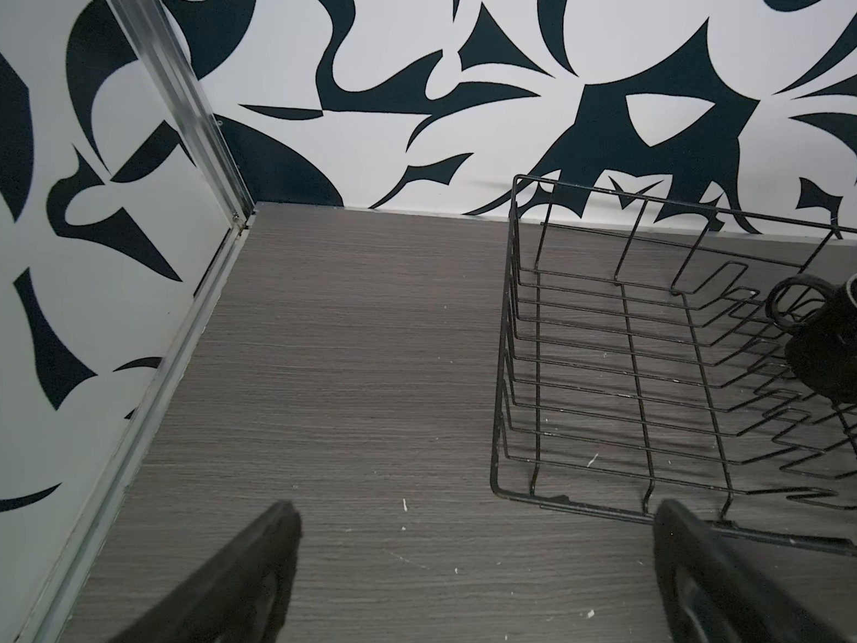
[request] In what sideways direction, relative to this photo, does the black mug at (847, 357) have to be moved to line up with the gripper?
[reply] left
[request] Which direction, right or left, takes the gripper farther from the dish rack at (653, 403)?
[reply] left
